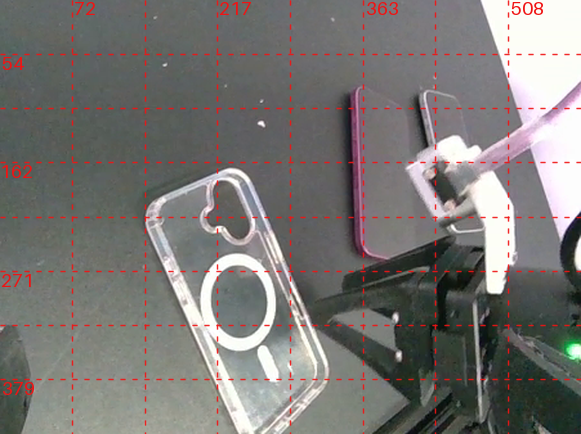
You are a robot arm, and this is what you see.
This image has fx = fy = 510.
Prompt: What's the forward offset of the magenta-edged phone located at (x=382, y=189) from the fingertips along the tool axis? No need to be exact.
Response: approximately 31 centimetres

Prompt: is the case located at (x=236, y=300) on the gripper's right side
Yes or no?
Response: no

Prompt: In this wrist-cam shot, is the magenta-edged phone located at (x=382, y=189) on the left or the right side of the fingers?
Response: right

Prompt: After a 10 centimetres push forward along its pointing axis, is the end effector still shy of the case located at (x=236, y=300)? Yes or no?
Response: yes

